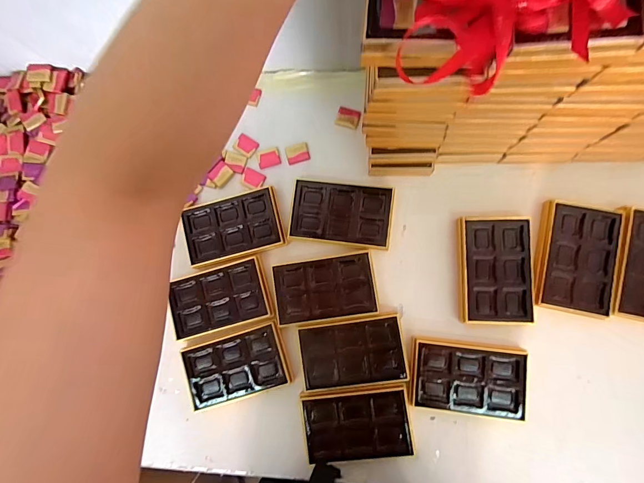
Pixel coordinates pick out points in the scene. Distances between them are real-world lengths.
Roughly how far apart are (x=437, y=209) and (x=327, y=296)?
9.35 inches

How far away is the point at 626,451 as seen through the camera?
1.717 feet

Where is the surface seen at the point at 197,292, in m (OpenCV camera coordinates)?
(-0.209, 0.086, 0.582)

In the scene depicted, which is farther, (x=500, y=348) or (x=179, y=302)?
(x=179, y=302)

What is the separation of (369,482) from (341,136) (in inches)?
22.77

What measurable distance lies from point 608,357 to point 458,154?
388 millimetres

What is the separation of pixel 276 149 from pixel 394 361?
0.414 m

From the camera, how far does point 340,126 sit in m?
0.613

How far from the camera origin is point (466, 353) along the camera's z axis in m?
0.530

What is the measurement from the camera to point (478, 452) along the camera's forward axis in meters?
0.547

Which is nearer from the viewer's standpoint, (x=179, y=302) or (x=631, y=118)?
(x=631, y=118)

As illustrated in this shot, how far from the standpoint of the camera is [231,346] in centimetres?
57.1

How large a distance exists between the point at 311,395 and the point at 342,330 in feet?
0.374

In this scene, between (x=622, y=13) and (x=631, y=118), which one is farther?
(x=631, y=118)

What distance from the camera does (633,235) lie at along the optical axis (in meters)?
0.531

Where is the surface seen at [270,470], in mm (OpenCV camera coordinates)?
(-88, 386, 584)

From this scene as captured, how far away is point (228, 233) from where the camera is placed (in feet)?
1.939

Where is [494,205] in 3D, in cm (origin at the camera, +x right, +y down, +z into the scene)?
(28.9, -6.0, 57.8)

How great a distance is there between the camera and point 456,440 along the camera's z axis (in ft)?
1.811

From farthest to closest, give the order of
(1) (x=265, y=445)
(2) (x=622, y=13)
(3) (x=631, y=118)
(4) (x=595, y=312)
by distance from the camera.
1. (1) (x=265, y=445)
2. (4) (x=595, y=312)
3. (3) (x=631, y=118)
4. (2) (x=622, y=13)

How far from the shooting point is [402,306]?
577 millimetres

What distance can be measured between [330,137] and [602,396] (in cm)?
59.8

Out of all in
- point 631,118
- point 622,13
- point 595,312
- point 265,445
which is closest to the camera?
point 622,13
